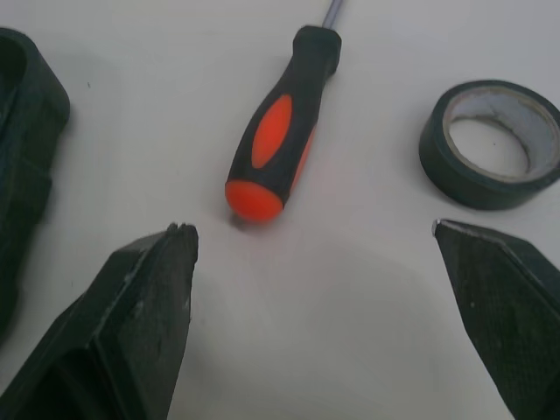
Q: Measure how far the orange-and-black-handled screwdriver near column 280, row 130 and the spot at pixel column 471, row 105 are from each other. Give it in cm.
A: 8.5
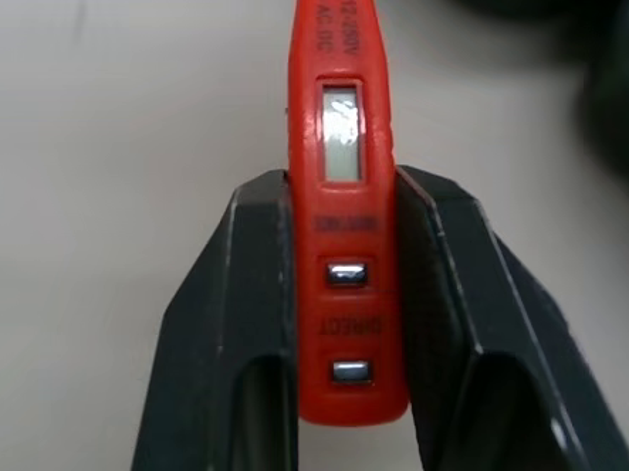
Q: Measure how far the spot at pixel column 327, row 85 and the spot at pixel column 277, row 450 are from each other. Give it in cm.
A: 5.5
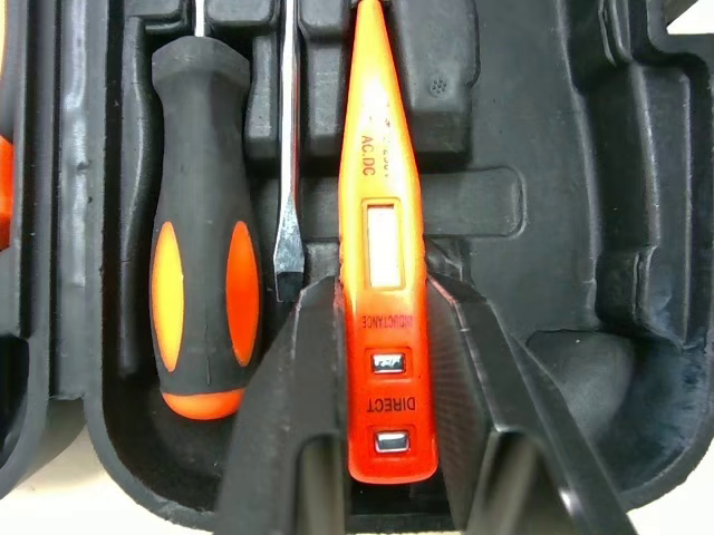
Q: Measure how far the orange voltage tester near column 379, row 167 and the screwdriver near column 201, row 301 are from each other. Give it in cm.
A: 5.0
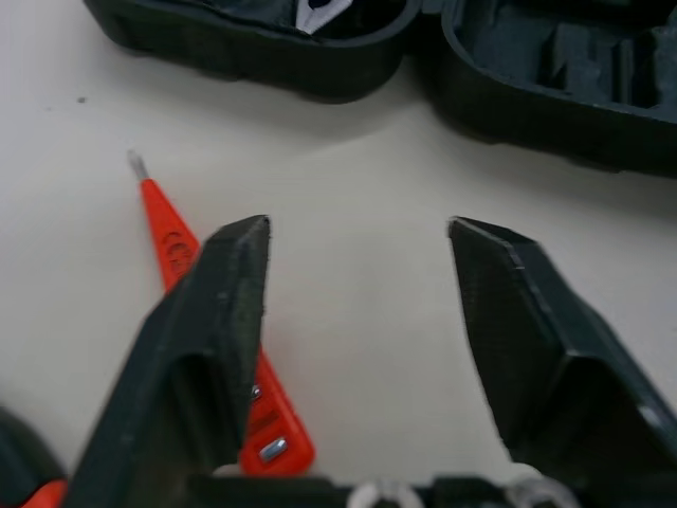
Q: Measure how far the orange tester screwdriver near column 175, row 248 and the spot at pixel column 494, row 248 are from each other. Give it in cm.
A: 11.0
